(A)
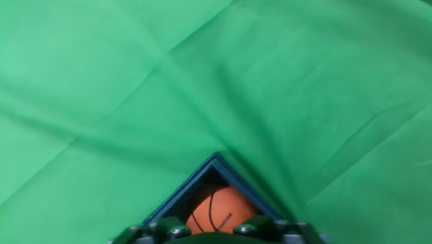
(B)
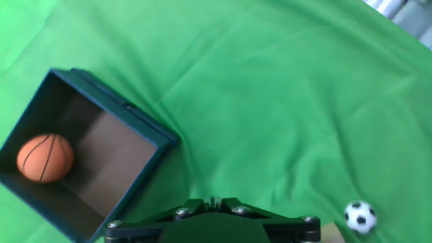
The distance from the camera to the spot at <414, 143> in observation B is 36.2 cm.
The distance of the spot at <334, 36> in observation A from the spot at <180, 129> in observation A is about 16.0 cm.
